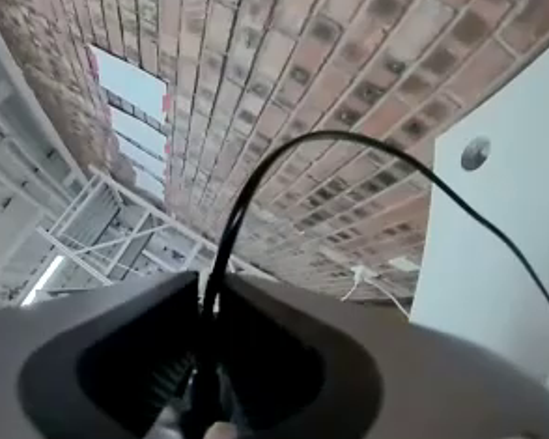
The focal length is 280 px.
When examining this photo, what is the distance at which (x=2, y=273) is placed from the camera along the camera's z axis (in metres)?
2.38

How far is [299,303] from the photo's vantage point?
0.09 m

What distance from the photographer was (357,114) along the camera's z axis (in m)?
0.54

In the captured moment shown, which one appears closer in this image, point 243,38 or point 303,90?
point 243,38

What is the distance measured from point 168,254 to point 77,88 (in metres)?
1.79

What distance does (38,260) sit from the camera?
295.5cm

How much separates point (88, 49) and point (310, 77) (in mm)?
711

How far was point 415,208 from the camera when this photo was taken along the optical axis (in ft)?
2.44

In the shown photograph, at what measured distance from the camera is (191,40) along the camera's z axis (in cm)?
50.4

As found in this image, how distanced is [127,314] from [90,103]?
4.206 feet

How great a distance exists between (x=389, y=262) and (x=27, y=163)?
291.9 cm

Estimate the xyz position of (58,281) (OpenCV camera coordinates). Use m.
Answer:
(-2.613, 0.934, 3.014)

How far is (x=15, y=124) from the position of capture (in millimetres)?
1664

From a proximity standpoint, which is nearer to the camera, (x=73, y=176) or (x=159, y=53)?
(x=159, y=53)

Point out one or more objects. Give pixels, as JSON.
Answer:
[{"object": "thin black lamp cord", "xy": [226, 232]}]

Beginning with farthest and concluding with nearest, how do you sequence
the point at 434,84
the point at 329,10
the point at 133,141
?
the point at 133,141
the point at 434,84
the point at 329,10

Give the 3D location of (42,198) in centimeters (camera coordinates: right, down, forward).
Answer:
(-252.3, -8.3, 250.6)

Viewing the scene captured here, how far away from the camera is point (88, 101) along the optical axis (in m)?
0.98
